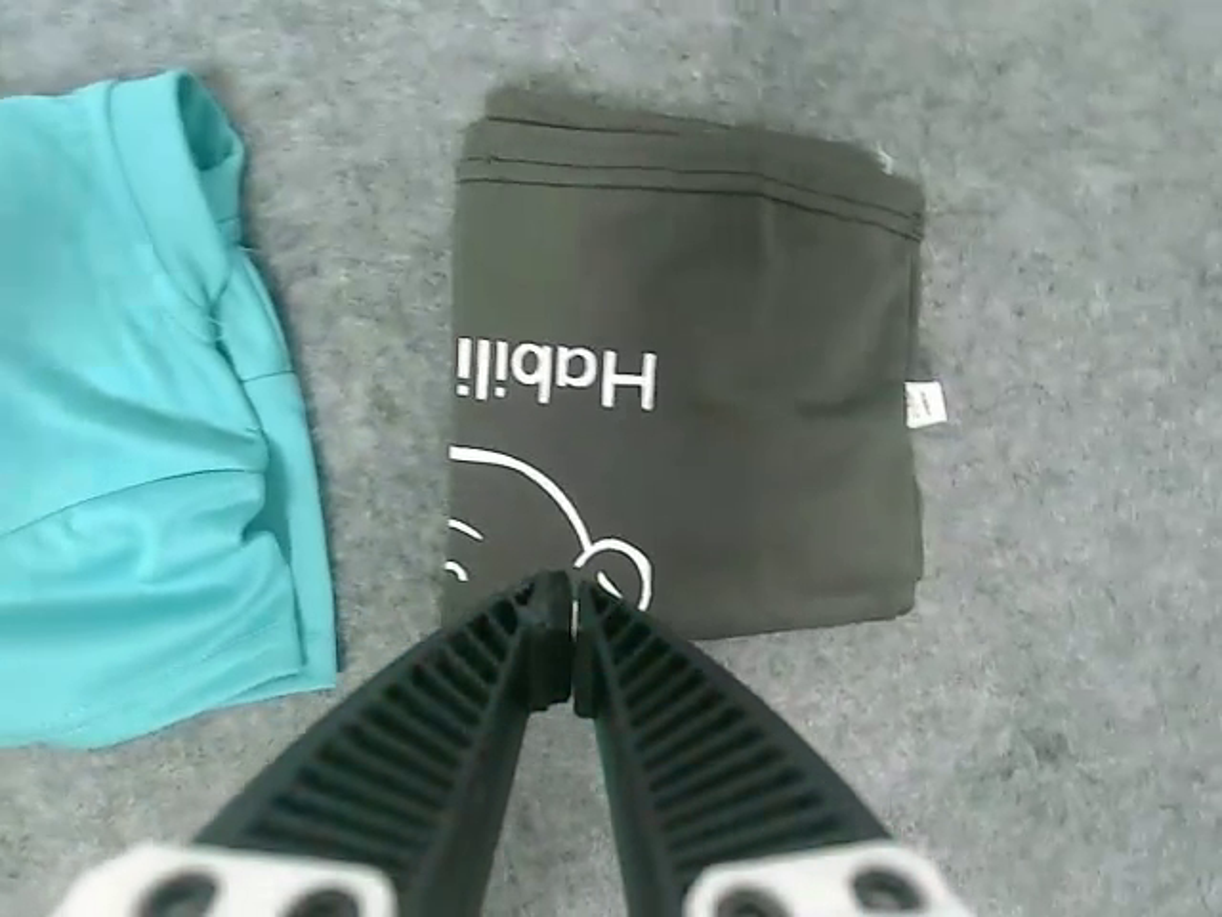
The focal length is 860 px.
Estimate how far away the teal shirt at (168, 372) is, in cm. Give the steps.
Physical size: about 20.0 cm
Opposite edges: (168, 73), (168, 723)
Apparent size = 723 - 73 = 650 px
Distance = focal length * physical size / apparent size = 860 * 20.0 / 650 = 26.5 cm
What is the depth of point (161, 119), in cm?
25.5
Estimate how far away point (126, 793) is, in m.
0.279
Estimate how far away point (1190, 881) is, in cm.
33.0
